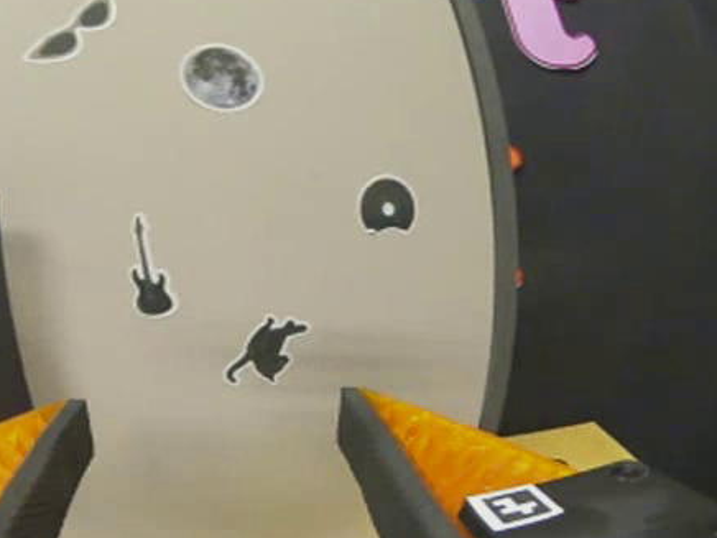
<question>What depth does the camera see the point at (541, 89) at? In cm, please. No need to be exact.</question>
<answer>The point at (541, 89) sits about 90 cm away.</answer>
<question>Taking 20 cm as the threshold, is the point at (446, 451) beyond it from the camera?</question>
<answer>No.</answer>
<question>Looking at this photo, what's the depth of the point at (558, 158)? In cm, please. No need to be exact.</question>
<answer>About 92 cm from the camera.</answer>
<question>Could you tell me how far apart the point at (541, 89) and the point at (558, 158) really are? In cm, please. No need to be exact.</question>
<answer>About 14 cm apart.</answer>
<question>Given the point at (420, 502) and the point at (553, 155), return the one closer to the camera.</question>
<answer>Should be the point at (420, 502).</answer>
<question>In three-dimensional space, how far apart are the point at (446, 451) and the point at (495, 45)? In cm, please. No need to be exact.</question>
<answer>Just about 95 cm.</answer>
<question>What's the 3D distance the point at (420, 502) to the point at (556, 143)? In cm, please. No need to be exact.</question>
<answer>Somewhere around 94 cm.</answer>
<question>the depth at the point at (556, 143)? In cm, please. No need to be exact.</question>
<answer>Roughly 91 cm from the viewpoint.</answer>
